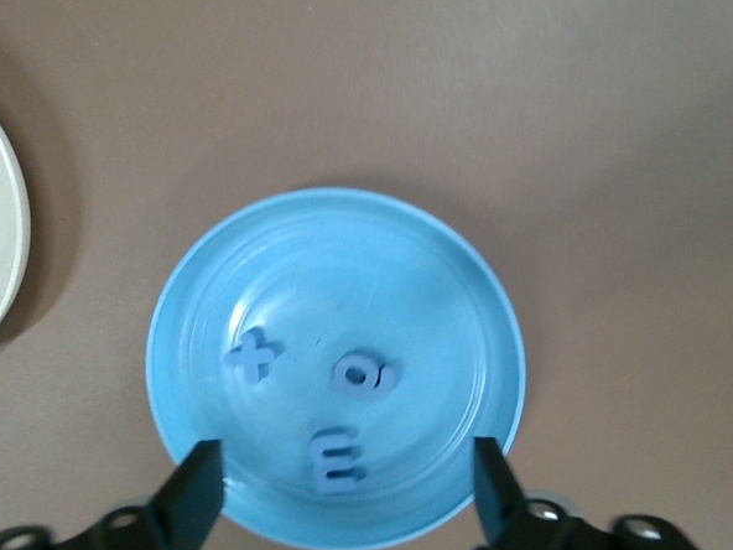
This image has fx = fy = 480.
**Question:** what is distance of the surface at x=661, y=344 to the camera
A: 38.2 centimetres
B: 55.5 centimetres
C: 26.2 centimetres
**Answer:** C

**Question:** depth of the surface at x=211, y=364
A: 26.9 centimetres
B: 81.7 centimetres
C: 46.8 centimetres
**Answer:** A

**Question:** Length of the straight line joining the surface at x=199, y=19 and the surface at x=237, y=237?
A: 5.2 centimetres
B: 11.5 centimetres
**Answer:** B

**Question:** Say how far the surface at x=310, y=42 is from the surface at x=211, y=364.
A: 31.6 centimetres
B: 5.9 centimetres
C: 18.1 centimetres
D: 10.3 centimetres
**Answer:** C

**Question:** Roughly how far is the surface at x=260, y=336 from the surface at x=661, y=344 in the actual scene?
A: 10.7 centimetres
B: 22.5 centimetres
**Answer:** B

